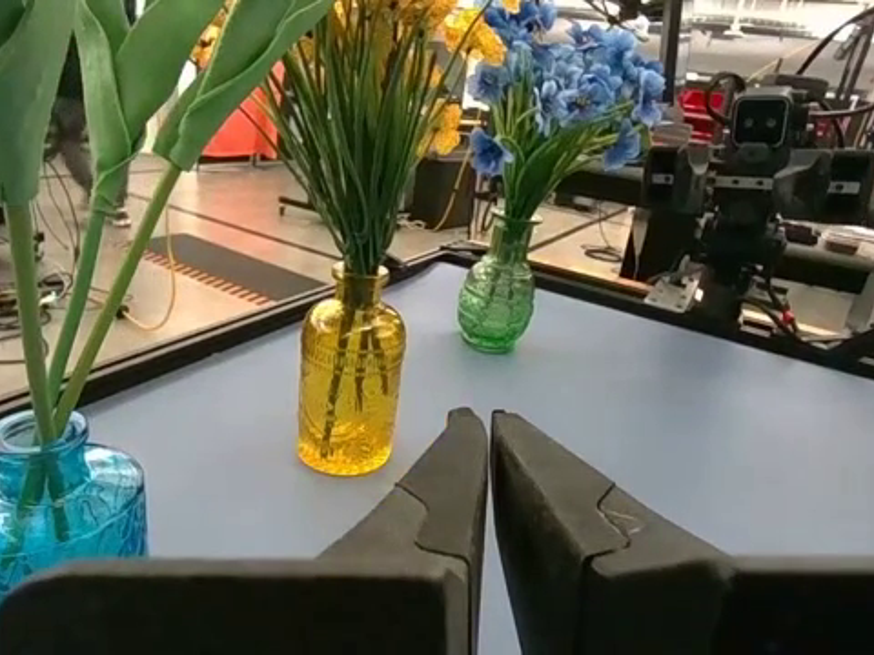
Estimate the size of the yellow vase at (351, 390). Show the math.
Physical size: about 12.2 cm
Opposite edges: (347, 473), (357, 275)
Apparent size = sqrt((357 - 347)^2 + (473 - 275)^2) = 198 px
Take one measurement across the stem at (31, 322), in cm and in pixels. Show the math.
Physical size: about 7.5 cm
Opposite edges: (18, 207), (45, 443)
Apparent size = sqrt((45 - 18)^2 + (443 - 207)^2) = 238 px
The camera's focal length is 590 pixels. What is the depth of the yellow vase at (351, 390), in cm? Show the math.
Depth = focal length * physical size / apparent size = 590 * 12.2 / 198 = 36.4 cm
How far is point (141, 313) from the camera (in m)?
2.543
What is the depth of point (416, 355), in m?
0.541
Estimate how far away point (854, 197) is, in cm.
49.3
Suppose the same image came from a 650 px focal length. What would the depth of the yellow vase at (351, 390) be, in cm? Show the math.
Depth = focal length * physical size / apparent size = 650 * 12.2 / 198 = 40.1 cm
